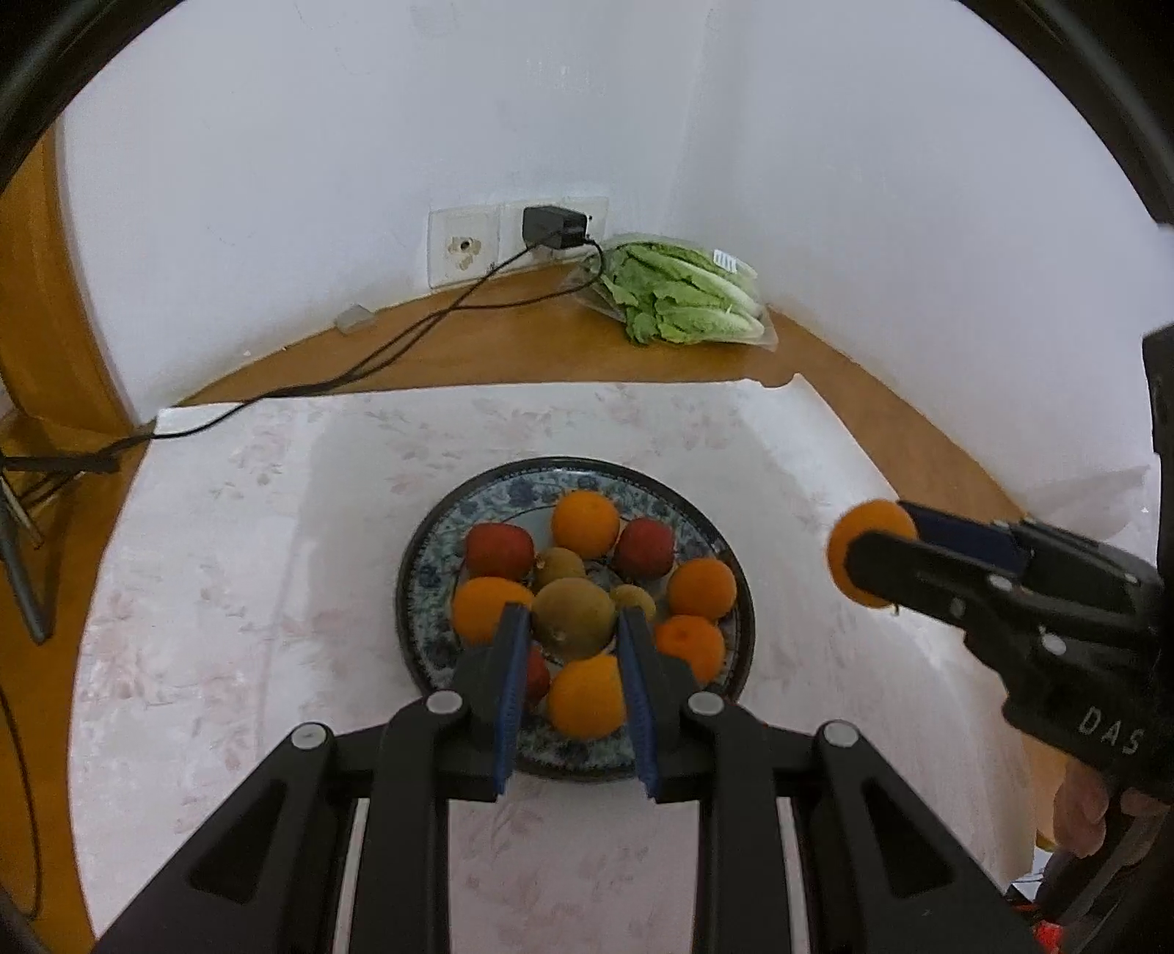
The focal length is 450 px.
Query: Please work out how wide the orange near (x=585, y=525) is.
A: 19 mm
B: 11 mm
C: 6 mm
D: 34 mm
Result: D
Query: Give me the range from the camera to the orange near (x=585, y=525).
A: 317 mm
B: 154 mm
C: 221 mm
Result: C
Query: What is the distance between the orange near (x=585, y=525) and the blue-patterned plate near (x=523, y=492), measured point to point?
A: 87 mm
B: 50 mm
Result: B
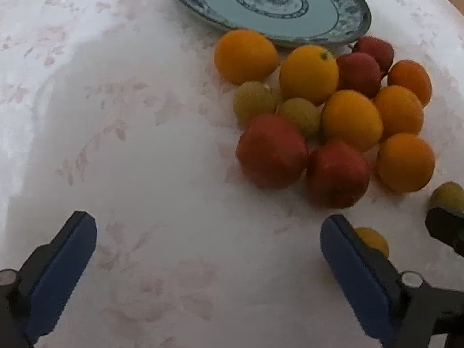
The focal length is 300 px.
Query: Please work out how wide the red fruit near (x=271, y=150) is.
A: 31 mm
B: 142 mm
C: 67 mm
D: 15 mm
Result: A
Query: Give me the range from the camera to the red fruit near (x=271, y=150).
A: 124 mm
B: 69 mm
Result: A
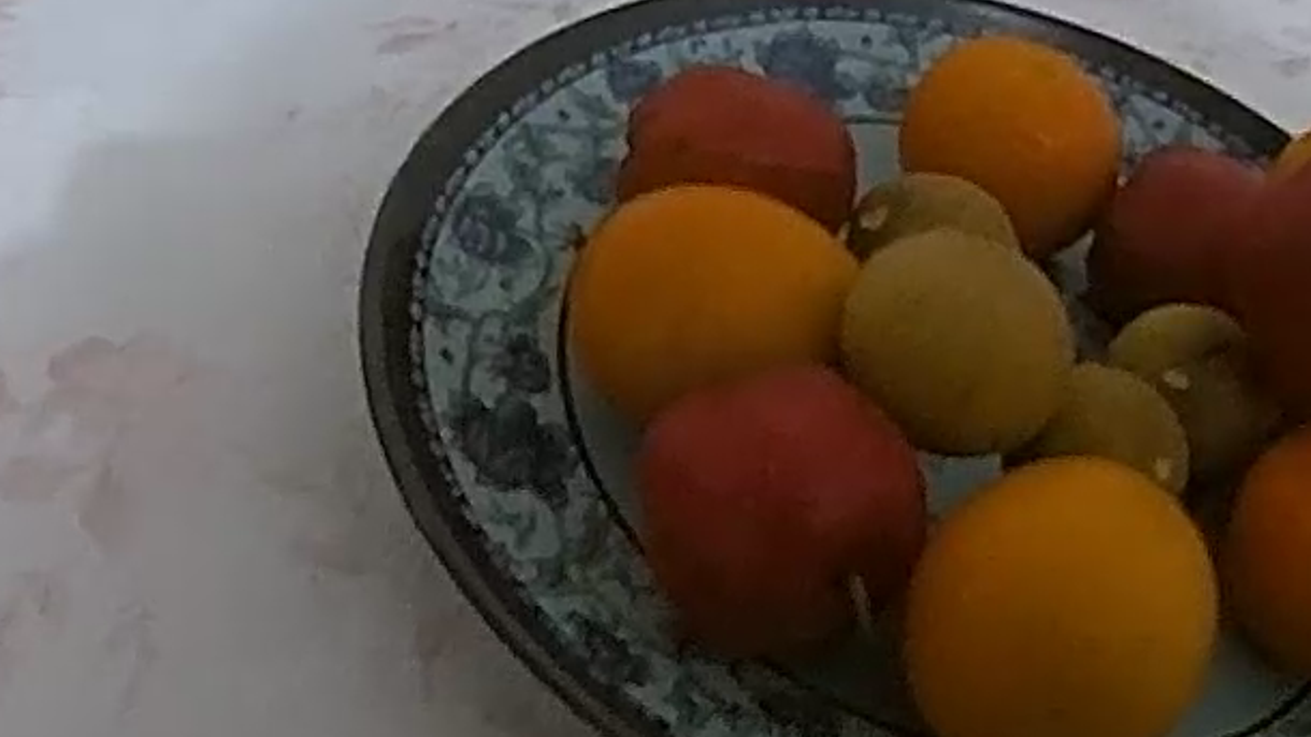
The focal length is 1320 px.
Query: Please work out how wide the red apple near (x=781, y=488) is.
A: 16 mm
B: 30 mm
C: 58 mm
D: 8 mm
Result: B
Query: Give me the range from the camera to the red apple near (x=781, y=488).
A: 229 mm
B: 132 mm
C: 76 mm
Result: B
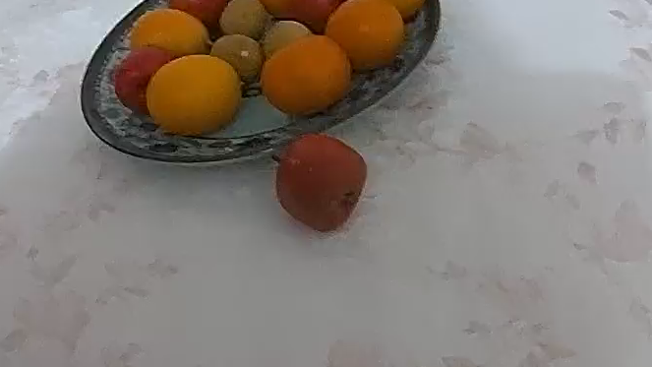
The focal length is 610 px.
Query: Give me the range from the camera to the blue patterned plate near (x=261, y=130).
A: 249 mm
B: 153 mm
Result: A
